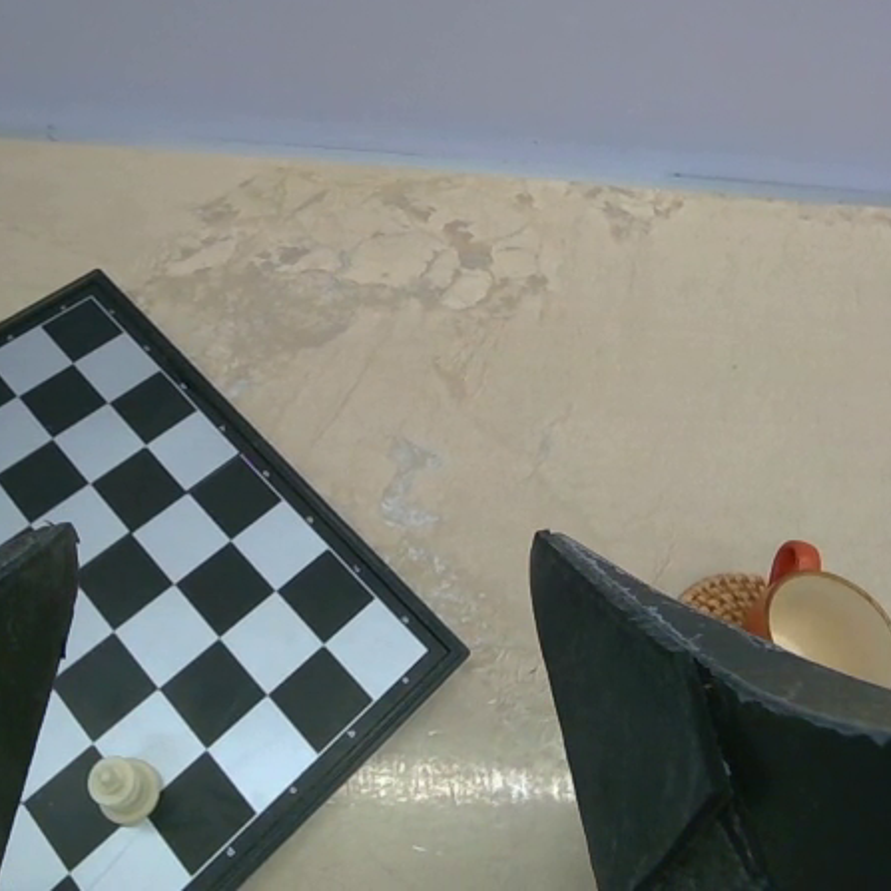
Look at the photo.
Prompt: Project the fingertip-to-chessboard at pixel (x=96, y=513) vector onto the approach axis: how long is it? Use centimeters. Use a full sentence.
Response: The forward offset of the chessboard from the gripper's fingertips along the gripper's axis is 14.9 cm.

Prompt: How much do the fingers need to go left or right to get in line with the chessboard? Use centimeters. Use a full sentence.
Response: The left/right displacement of the chessboard relative to the tool tip is 11.8 cm left.

